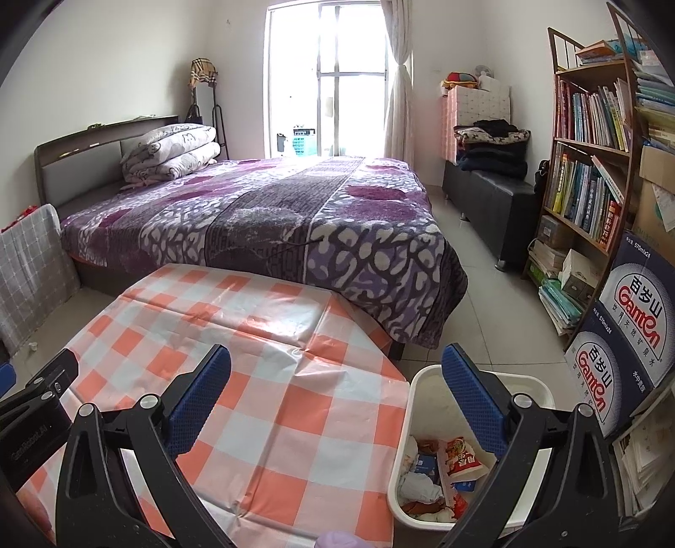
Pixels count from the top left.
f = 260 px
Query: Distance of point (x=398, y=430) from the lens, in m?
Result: I'd estimate 0.251m.
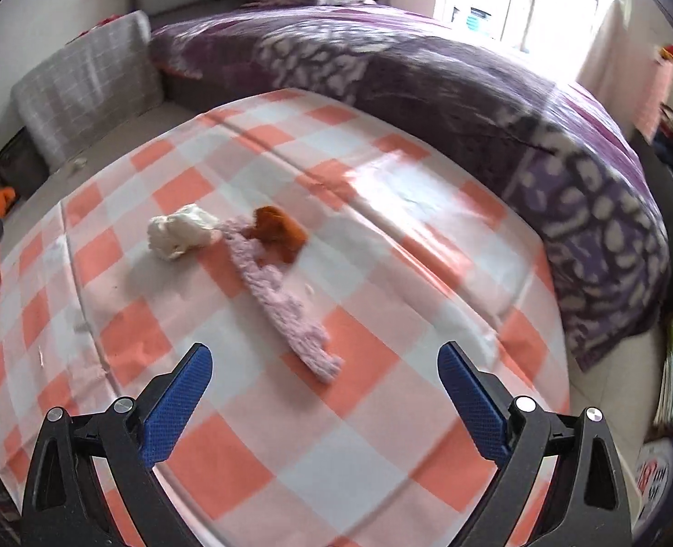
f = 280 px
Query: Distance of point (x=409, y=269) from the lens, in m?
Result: I'd estimate 0.211m.
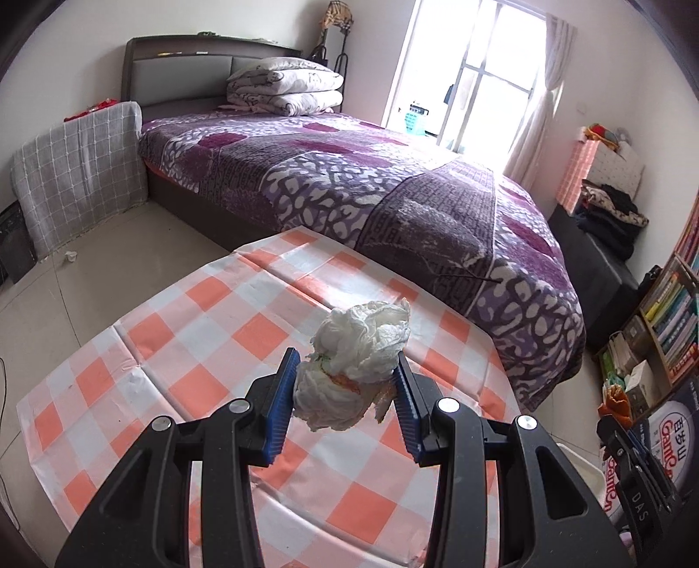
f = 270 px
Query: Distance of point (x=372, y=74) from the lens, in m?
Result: I'd estimate 1.941m.
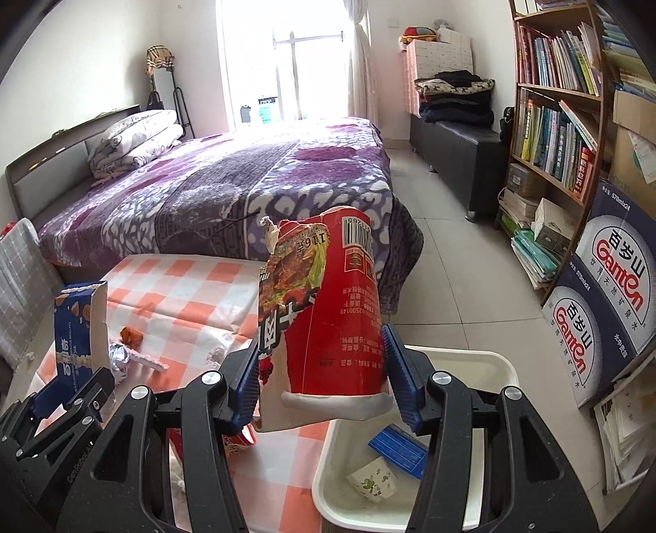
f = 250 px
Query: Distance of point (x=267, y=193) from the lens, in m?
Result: I'd estimate 0.475m.
